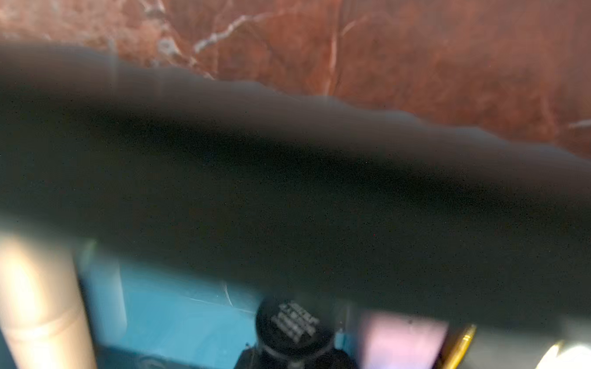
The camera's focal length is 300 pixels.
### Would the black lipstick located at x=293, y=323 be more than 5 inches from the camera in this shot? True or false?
False.

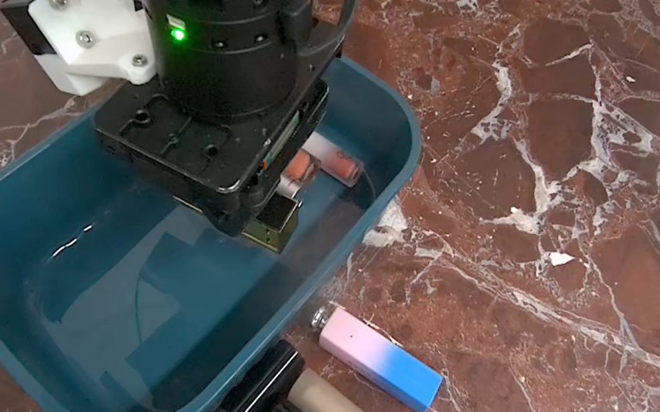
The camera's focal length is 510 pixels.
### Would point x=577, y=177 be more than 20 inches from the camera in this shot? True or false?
False.

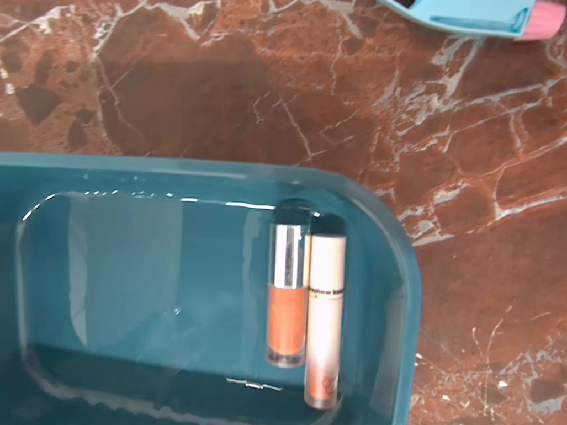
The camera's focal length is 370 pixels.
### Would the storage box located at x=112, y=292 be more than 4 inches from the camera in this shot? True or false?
True.

